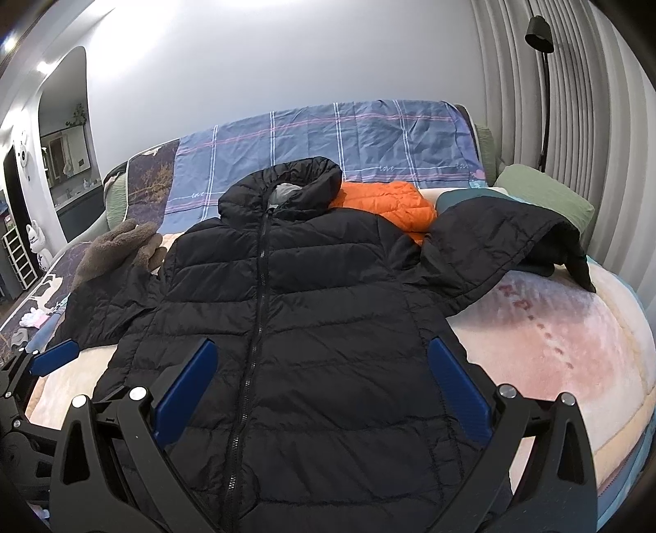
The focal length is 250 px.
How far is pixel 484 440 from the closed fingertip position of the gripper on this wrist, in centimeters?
9.2

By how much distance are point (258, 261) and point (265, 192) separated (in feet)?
0.52

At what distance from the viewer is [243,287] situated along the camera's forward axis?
36.1 cm

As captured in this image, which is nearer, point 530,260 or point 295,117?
point 530,260

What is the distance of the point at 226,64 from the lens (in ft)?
3.29

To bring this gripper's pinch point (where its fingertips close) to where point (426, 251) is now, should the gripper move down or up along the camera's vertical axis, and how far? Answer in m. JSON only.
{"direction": "up", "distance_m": 0.058}

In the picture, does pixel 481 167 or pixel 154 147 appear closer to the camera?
pixel 481 167

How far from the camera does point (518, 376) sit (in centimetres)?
19.3

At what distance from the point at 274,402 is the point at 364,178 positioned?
977mm

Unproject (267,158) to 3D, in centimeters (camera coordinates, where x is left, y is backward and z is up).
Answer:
(26.2, -105.5, 49.2)

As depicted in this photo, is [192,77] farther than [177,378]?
Yes

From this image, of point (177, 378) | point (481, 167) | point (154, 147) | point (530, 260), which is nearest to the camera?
point (177, 378)

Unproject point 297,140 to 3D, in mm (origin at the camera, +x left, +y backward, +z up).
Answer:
(125, -1048, 575)

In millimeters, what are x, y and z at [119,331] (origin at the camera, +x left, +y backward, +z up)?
(324, -293, -103)

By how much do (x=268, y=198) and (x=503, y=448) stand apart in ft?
1.54

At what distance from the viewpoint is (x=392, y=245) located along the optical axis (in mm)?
392

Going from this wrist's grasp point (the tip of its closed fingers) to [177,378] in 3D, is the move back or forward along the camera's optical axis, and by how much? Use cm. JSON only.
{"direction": "back", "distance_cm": 5.1}

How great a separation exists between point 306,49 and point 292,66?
5.19 inches

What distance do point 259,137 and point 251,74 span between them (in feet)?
1.47

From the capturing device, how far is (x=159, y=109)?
109.3cm

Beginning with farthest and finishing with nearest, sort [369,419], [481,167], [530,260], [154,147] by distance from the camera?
1. [154,147]
2. [481,167]
3. [530,260]
4. [369,419]

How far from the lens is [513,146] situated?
1016 mm

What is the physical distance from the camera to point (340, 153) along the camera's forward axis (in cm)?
103.4

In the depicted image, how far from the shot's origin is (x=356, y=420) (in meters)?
0.18

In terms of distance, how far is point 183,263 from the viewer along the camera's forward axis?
0.38 metres

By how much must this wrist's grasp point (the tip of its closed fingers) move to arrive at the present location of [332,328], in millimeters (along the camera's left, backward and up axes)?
(-8, -158, -35)

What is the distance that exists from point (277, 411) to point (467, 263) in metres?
0.29
